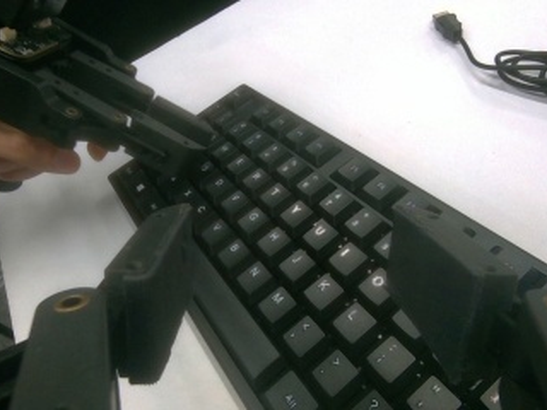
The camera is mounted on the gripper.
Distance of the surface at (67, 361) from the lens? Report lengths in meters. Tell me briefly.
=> Close to 0.053 m.
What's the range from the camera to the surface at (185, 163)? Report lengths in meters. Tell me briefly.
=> Depth: 0.208 m.
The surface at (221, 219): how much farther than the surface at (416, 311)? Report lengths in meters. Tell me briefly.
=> By about 0.116 m.
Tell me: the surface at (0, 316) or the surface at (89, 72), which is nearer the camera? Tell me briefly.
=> The surface at (89, 72), by the look of it.
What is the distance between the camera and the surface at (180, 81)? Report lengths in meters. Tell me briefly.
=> It's roughly 0.362 m from the lens.
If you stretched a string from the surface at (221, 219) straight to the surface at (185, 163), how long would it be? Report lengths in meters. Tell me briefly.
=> My estimate is 0.038 m.
